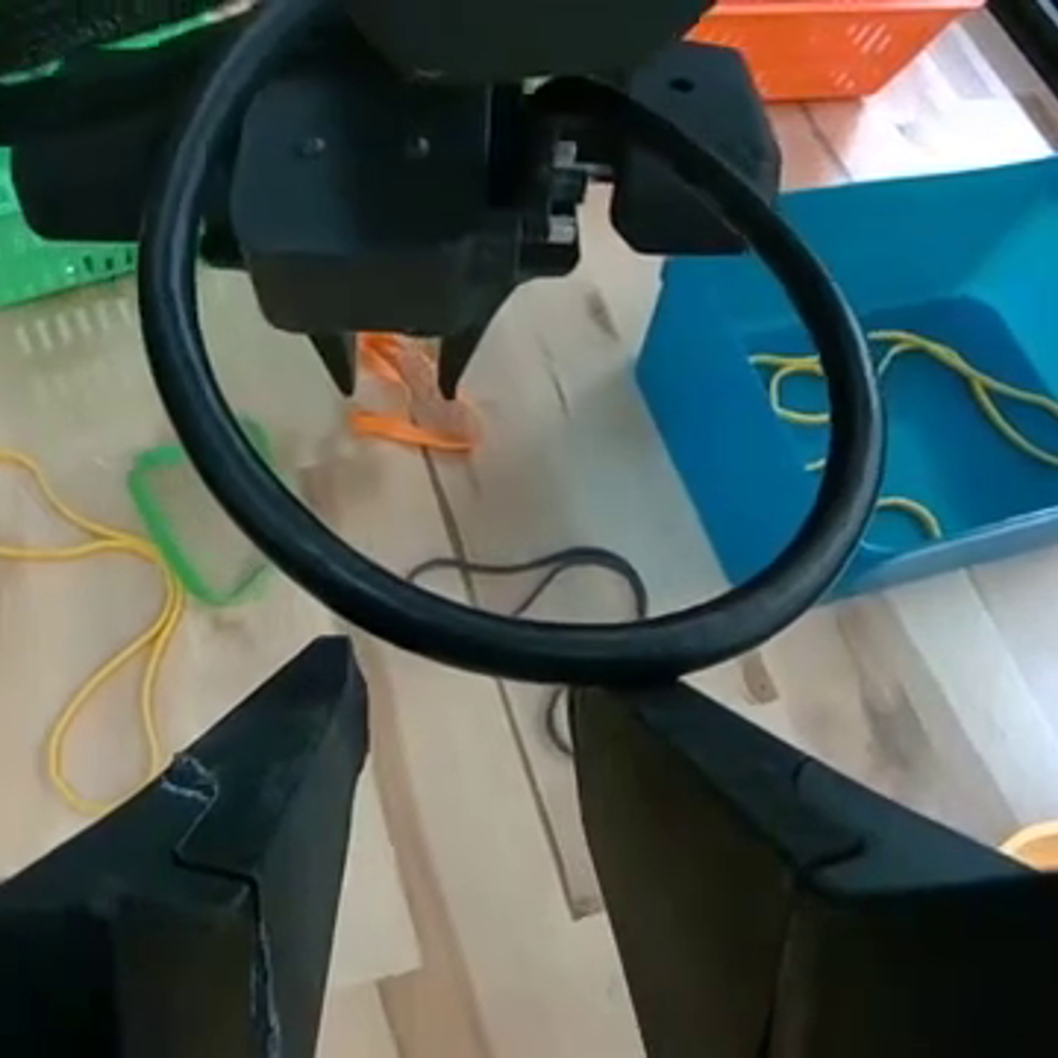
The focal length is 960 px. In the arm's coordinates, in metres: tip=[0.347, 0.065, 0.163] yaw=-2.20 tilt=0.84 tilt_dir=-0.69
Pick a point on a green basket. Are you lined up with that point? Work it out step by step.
Green basket: at (30, 263)
Spot straight below the gripper: (481, 684)
Offset right in the picture ≈ -0.118 m
Offset up in the picture ≈ 0.185 m
Picture right, in the arm's axes = (cos(yaw), sin(yaw)) = (cos(-2.20), sin(-2.20)) = (-0.589, -0.808)
Picture up, in the arm's axes = (-sin(yaw), cos(yaw)) = (0.808, -0.589)
Move = offset right · picture right + offset up · picture up = -0.118 · (-0.589, -0.808) + 0.185 · (0.808, -0.589) = (0.219, -0.014) m
Target = tip + move = (0.347, 0.065) + (0.219, -0.014) = (0.566, 0.051) m
Length of the move = √(0.219² + (-0.014)²) = 0.219 m
Lined up (within 0.02 m)? 0.219 ≥ 0.02, so no
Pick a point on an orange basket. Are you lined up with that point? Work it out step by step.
Orange basket: at (827, 48)
Spot straight below the gripper: (481, 684)
Offset right in the picture ≈ 0.182 m
Offset up in the picture ≈ 0.326 m
Picture right, in the arm's axes = (cos(yaw), sin(yaw)) = (cos(-2.20), sin(-2.20)) = (-0.589, -0.808)
Picture up, in the arm's axes = (-sin(yaw), cos(yaw)) = (0.808, -0.589)
Move = offset right · picture right + offset up · picture up = 0.182 · (-0.589, -0.808) + 0.326 · (0.808, -0.589) = (0.156, -0.339) m
Target = tip + move = (0.347, 0.065) + (0.156, -0.339) = (0.503, -0.274) m
Length of the move = √(0.156² + (-0.339)²) = 0.373 m
Lined up (within 0.02 m)? 0.373 ≥ 0.02, so no
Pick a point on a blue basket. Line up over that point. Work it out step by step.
Blue basket: at (1030, 263)
Spot straight below the gripper: (481, 684)
Offset right in the picture ≈ 0.249 m
Offset up in the picture ≈ 0.226 m
Picture right, in the arm's axes = (cos(yaw), sin(yaw)) = (cos(-2.20), sin(-2.20)) = (-0.589, -0.808)
Picture up, in the arm's axes = (-sin(yaw), cos(yaw)) = (0.808, -0.589)
Move = offset right · picture right + offset up · picture up = 0.249 · (-0.589, -0.808) + 0.226 · (0.808, -0.589) = (0.036, -0.334) m
Target = tip + move = (0.347, 0.065) + (0.036, -0.334) = (0.383, -0.269) m
Length of the move = √(0.036² + (-0.334)²) = 0.336 m
Already lined up (within 0.02 m)? 0.336 ≥ 0.02, so no
